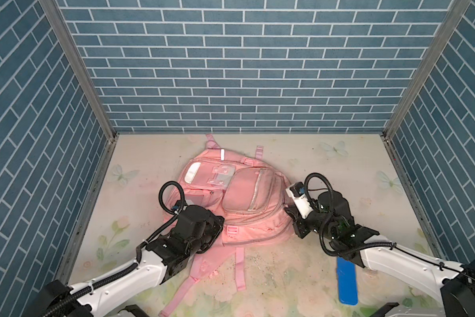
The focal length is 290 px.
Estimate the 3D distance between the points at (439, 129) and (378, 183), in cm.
26.9
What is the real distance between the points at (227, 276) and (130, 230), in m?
0.357
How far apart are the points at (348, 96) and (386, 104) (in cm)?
16.9
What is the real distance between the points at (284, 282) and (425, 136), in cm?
72.0
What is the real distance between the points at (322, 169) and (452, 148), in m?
0.413
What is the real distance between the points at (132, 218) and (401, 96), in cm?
109.6
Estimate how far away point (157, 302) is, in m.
0.819
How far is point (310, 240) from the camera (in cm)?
93.6
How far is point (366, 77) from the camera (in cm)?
106.8
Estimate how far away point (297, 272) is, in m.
0.872
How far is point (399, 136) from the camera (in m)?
1.226
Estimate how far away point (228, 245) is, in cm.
86.8
